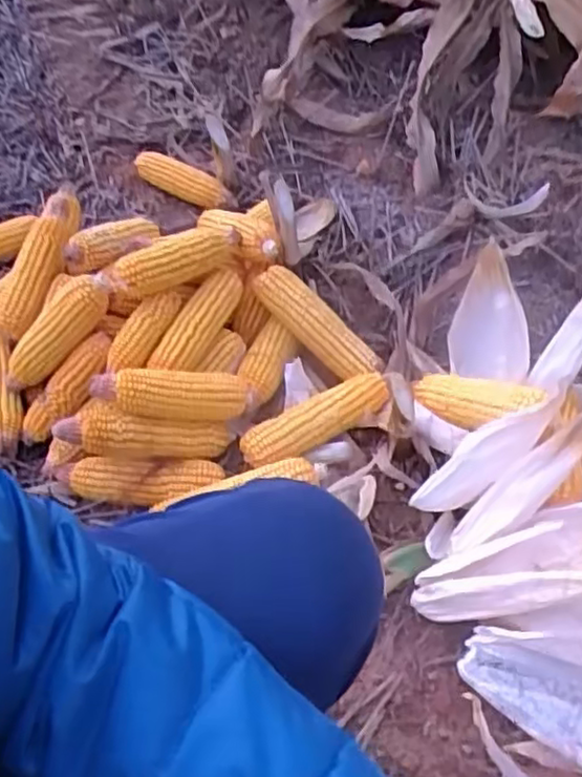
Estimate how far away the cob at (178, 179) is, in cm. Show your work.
Endpoints: (134, 159), (234, 205)
Physical span ~ 19.1 cm
Span in pixels = sqrt((234 - 134)**2 + (205 - 159)**2) = 110 px
Focal length ~ 720 px
Distance = focal length * physical span / span in pixels = 720 * 19.1 / 110 = 125.0 cm
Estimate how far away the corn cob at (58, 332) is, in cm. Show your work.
Endpoints: (103, 282), (7, 384)
Physical span ~ 17.5 cm
Span in pixels = sqrt((103 - 7)**2 + (384 - 282)**2) = 140 px
Distance = focal length * physical span / span in pixels = 720 * 17.5 / 140 = 90.0 cm
